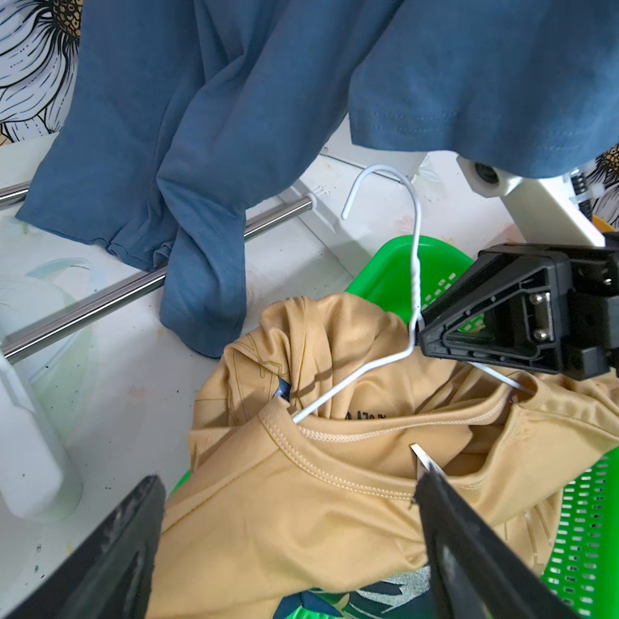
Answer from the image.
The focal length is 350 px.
Question: Distance the end effector must still advance to come level with the tan-mustard cloth t-shirt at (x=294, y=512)? Round it.
Answer: Approx. 5 cm

Question: What planar move lines the claw up with the tan-mustard cloth t-shirt, no forward motion? Round it.
Answer: Left 0 cm, then down 8 cm

